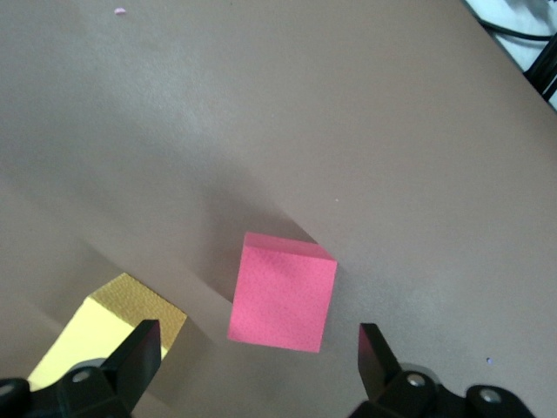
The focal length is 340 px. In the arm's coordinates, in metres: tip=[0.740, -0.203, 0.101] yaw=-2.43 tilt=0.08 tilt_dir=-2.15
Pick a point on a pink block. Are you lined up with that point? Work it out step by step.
Pink block: at (283, 293)
Spot straight below the gripper: (259, 308)
Error right in the image ≈ 0.016 m
Error up in the image ≈ 0.009 m
Image right, in the arm's axes = (cos(yaw), sin(yaw)) = (cos(-2.43), sin(-2.43)) = (-0.757, -0.653)
Image up, in the arm's axes = (-sin(yaw), cos(yaw)) = (0.653, -0.757)
Move = error right · image right + error up · image up = 0.016 · (-0.757, -0.653) + 0.009 · (0.653, -0.757) = (-0.006, -0.017) m
Goal = tip + move = (0.740, -0.203) + (-0.006, -0.017) = (0.734, -0.220) m
Distance to move = √((-0.006)² + (-0.017)²) = 0.018 m
Lined up (within 0.02 m)? 0.018 < 0.02, so yes
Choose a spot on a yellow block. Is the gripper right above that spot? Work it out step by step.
Yellow block: at (113, 309)
Spot straight below the gripper: (259, 308)
Error right in the image ≈ -0.092 m
Error up in the image ≈ 0.001 m
Image right, in the arm's axes = (cos(yaw), sin(yaw)) = (cos(-2.43), sin(-2.43)) = (-0.757, -0.653)
Image up, in the arm's axes = (-sin(yaw), cos(yaw)) = (0.653, -0.757)
Move = error right · image right + error up · image up = -0.092 · (-0.757, -0.653) + 0.001 · (0.653, -0.757) = (0.070, 0.059) m
Goal = tip + move = (0.740, -0.203) + (0.070, 0.059) = (0.810, -0.144) m
Distance to move = √(0.070² + 0.059²) = 0.092 m
Lined up (within 0.02 m)? 0.092 ≥ 0.02, so no
